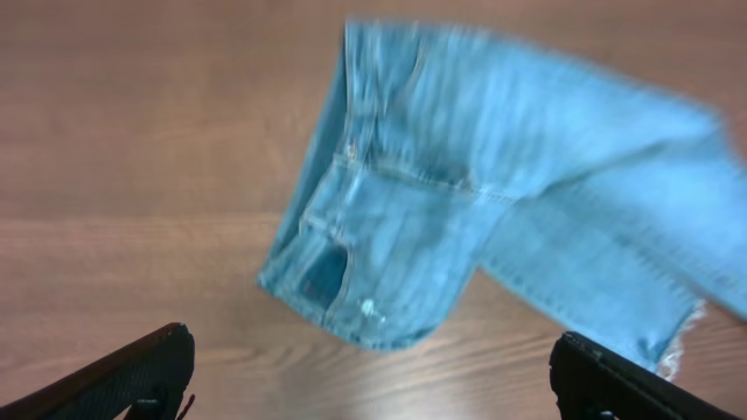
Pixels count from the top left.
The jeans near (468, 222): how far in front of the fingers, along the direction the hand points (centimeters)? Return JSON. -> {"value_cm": 29.7}
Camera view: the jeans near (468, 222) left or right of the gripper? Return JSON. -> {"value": "right"}
